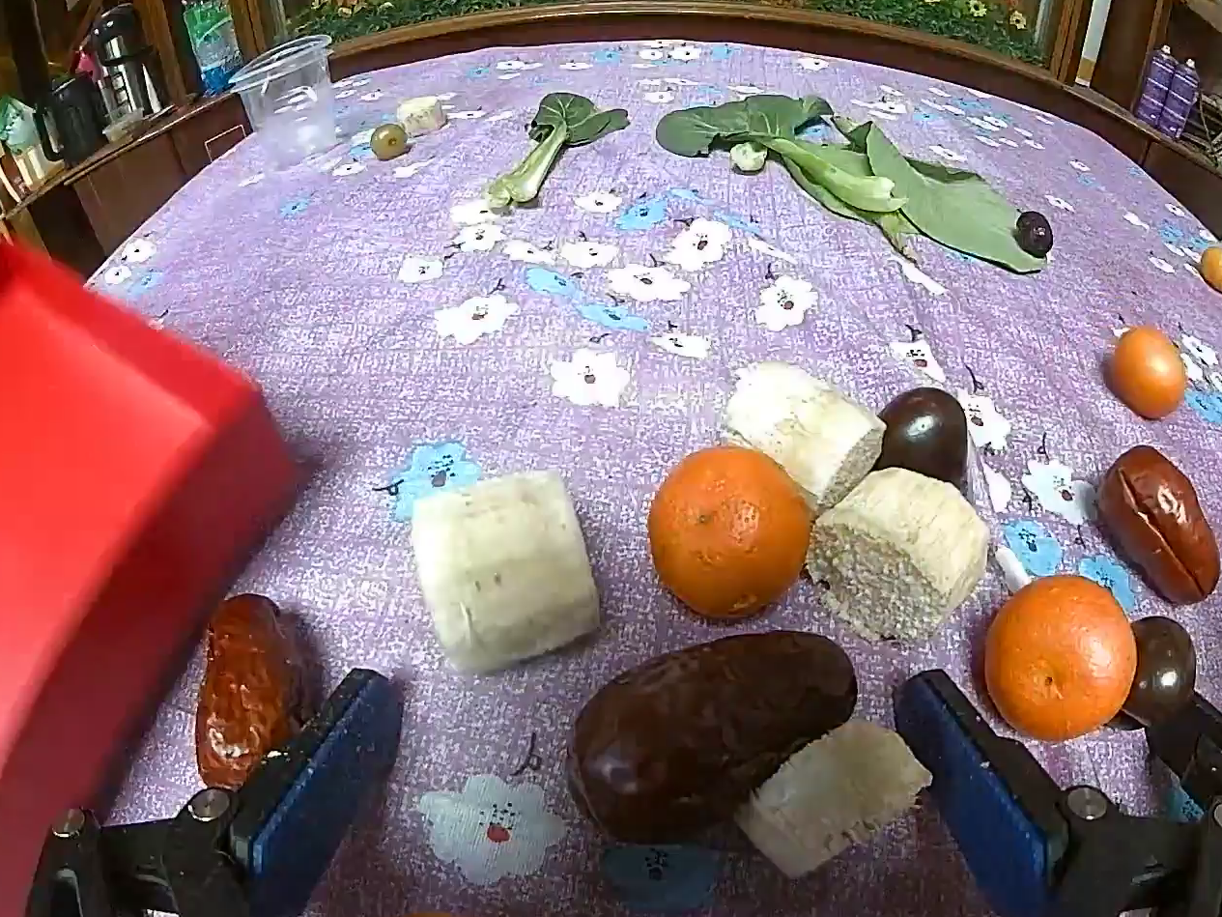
- In this picture, how far from the camera is the pale cut fruit chunk at (503, 572)?
- about 9.8 cm
- In this picture, how far from the camera is the purple floral cloth?
- about 17.6 cm
- In this picture, how far from the camera is the small orange at (728, 524)?
- about 10.7 cm
- Teleop here, how wide is the small orange at (728, 524) so I can set the jaws?
- about 3.1 cm
- The pale cut fruit chunk at (503, 572) — how wide is it in reality?
- about 2.9 cm
